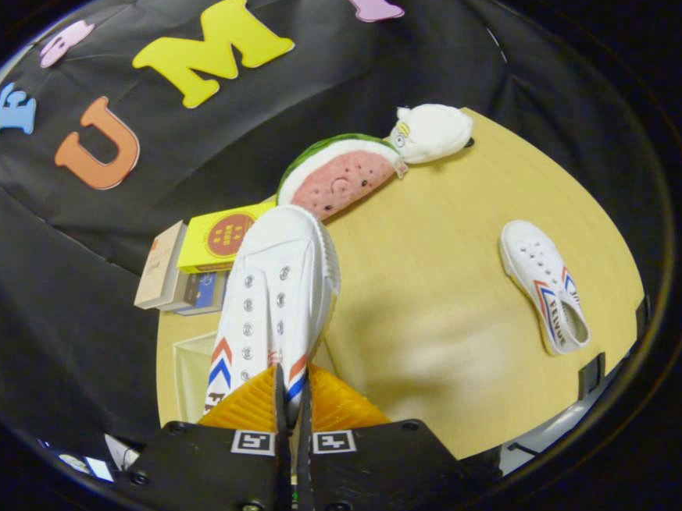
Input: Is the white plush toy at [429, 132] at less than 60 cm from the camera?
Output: yes
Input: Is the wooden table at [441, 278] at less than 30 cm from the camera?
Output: no
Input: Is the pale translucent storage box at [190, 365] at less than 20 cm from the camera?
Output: no
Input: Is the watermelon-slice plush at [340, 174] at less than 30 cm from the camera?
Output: no
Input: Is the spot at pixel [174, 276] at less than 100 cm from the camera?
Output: yes
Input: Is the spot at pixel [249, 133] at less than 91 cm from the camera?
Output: yes
